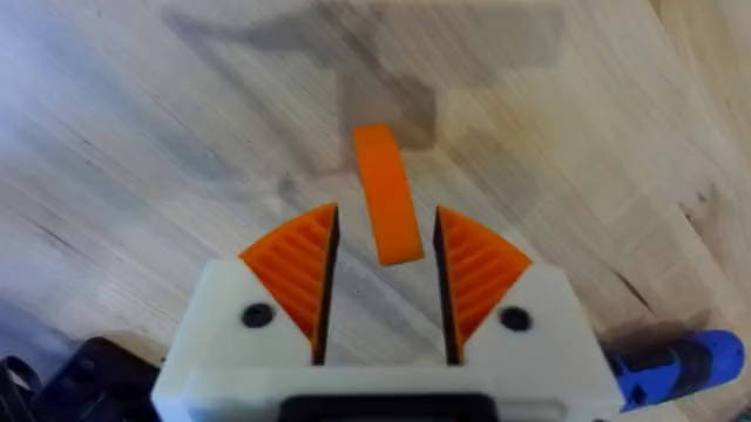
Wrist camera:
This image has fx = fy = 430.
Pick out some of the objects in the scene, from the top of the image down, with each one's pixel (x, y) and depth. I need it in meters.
- orange rectangular block: [384, 177], 0.192 m
- blue and black tool: [697, 361], 0.314 m

